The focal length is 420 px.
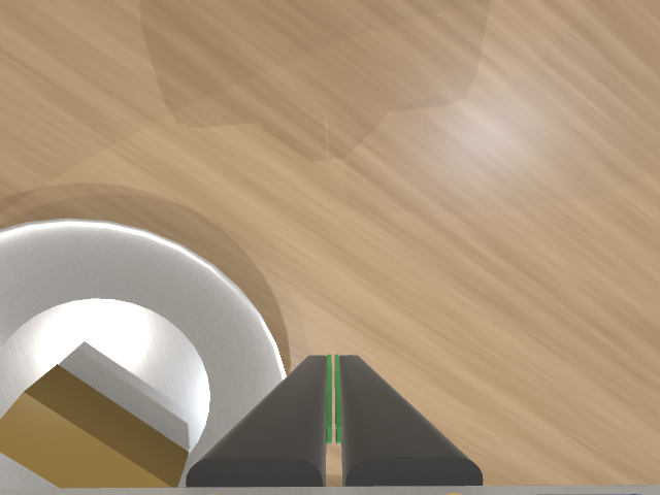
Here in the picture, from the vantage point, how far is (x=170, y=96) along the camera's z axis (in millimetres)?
188

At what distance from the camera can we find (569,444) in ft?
0.79

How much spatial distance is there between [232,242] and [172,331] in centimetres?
5.0

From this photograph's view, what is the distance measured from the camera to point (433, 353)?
0.22 metres

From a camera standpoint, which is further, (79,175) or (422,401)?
(422,401)

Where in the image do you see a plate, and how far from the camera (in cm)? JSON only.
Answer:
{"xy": [130, 330], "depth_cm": 19.6}

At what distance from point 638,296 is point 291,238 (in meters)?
0.19

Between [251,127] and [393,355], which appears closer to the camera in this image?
[251,127]

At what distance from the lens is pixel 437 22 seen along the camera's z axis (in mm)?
198

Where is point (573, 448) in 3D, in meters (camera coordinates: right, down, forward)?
(0.139, 0.114, 0.241)

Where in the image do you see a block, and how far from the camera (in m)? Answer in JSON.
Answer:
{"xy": [86, 438], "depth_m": 0.172}

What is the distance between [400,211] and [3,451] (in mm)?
196

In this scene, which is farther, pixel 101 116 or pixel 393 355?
pixel 393 355

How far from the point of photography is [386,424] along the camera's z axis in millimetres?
75

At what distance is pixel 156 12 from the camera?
18.2 cm

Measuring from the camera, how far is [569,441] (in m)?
0.24

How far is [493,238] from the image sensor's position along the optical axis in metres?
0.22

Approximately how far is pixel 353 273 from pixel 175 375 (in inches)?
3.85

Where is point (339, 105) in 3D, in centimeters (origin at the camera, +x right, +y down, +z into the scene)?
(0.5, -6.6, 19.8)
